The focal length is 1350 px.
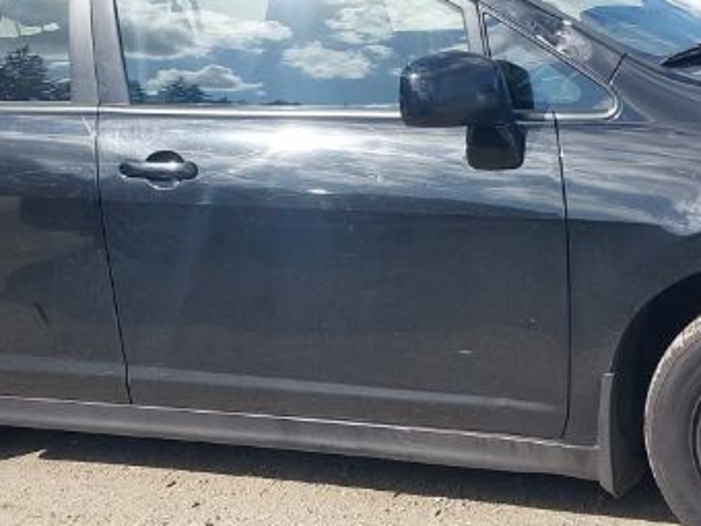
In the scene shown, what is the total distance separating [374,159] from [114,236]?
33.2 inches

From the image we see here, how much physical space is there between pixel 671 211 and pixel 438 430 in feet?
2.92

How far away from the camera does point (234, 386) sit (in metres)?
3.88

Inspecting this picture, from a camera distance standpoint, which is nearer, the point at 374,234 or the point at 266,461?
the point at 374,234

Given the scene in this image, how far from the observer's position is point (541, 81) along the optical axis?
11.3ft

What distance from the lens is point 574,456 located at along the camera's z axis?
3.53 metres

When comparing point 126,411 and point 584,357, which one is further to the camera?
point 126,411

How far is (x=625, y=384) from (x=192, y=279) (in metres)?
1.24

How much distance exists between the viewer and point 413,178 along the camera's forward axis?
3507mm

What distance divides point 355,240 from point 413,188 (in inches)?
8.7

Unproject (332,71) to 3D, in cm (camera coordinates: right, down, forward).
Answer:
(-5, -53, 369)

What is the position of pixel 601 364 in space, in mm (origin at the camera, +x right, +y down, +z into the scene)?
(631, 253, 3406)

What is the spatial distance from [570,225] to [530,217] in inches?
4.0

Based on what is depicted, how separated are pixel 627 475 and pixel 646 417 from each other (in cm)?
21

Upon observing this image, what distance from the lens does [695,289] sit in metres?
3.38

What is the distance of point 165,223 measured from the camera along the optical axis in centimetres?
382

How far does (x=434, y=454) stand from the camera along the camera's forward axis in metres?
3.69

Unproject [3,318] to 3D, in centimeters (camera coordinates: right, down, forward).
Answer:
(-107, 17, 418)

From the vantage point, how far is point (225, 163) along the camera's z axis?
3.73 m

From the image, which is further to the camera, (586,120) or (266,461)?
(266,461)

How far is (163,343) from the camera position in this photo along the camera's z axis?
3.94 meters
